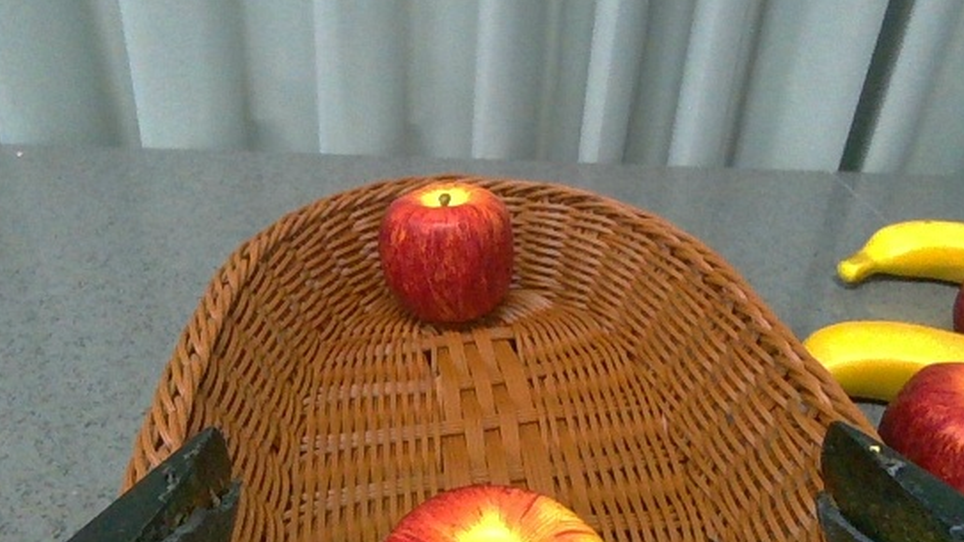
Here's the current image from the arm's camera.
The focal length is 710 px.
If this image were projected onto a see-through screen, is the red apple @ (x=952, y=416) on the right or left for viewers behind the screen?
left
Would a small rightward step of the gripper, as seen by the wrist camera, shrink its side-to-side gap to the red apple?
yes
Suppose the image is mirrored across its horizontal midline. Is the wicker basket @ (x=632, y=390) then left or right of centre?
right
